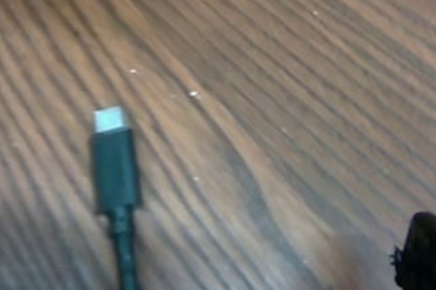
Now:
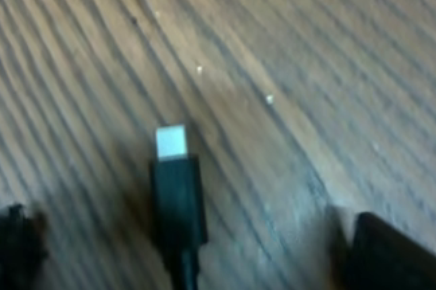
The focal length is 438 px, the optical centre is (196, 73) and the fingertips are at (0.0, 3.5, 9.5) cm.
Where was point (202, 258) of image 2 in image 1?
[140, 225]
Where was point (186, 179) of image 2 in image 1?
[122, 147]
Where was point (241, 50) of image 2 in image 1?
[169, 57]
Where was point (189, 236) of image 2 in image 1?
[122, 191]
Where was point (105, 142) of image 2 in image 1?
[48, 128]
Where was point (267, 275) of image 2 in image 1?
[198, 239]
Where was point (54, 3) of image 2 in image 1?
[6, 19]
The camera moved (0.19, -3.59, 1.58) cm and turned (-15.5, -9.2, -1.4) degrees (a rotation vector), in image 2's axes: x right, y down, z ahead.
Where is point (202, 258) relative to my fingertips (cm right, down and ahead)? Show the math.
Match in image 1: (140, 225)
Lens distortion: small
Without the rotation = (140, 225) rotated by (15.5, 9.2, 1.4) degrees = (210, 100)
Disparity in y = 100 - 258 = -158 px
Pixels from centre = 100 - 73 = 27 px
Depth = (focal length · move down - pixels from centre · move ahead) / disparity = (438 · (-3.59) - 27 · 1.58) / (-158) = (-1572.42 - 42.66) / (-158) = -1615.08 / (-158) = 10.2 cm
Right of the camera = (x - centre x) · depth / focal length = (202 - 196) · 10.2 / 438 = 0.1 cm
Down from the camera = (y - centre y) · depth / focal length = (258 - 73) · 10.2 / 438 = 4.3 cm
From the fingertips = (right, down, depth) - fingertips = (0.1, 4.3, 10.2) - (0.0, 3.5, 9.5) = (0.1, 0.8, 0.7) cm
Between the fingers? maybe
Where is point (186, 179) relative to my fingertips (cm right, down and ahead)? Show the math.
Match in image 1: (122, 147)
Lens distortion: small
Without the rotation = (122, 147) rotated by (15.5, 9.2, 1.4) degrees = (193, 26)
Disparity in y = 26 - 179 = -153 px
Pixels from centre = 26 - 73 = -47 px
Depth = (focal length · move down - pixels from centre · move ahead) / disparity = (438 · (-3.59) - (-47) · 1.58) / (-153) = (-1572.42 - (-74.26)) / (-153) = -1498.16 / (-153) = 9.8 cm
Right of the camera = (x - centre x) · depth / focal length = (186 - 196) · 9.8 / 438 = -0.2 cm
Down from the camera = (y - centre y) · depth / focal length = (179 - 73) · 9.8 / 438 = 2.4 cm
From the fingertips = (right, down, depth) - fingertips = (-0.2, 2.4, 9.8) - (0.0, 3.5, 9.5) = (-0.2, -1.1, 0.3) cm
Between the fingers? maybe
